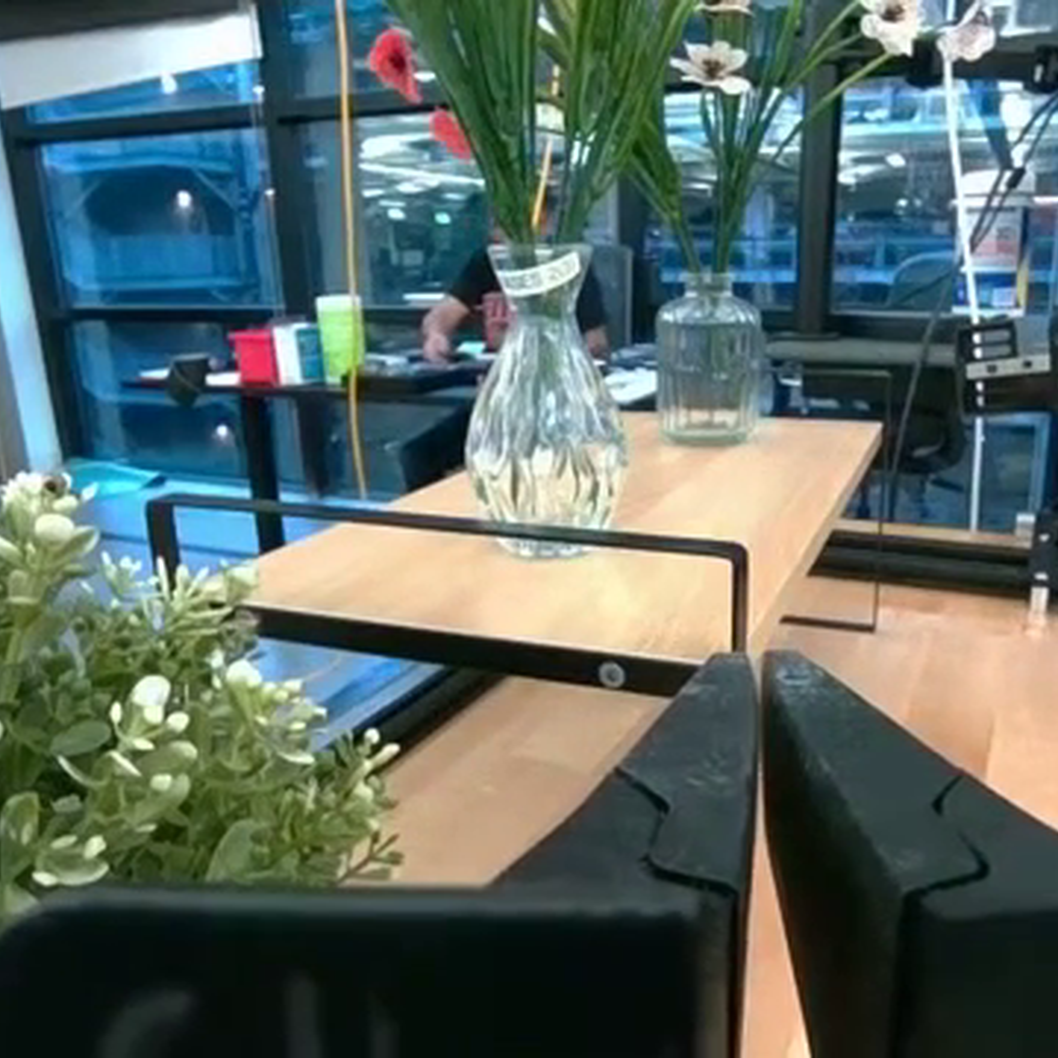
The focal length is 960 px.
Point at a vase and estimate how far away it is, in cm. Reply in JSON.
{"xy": [548, 445], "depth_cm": 34.6}
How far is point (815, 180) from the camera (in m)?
1.146
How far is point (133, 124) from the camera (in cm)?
373.5
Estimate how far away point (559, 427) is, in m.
0.345
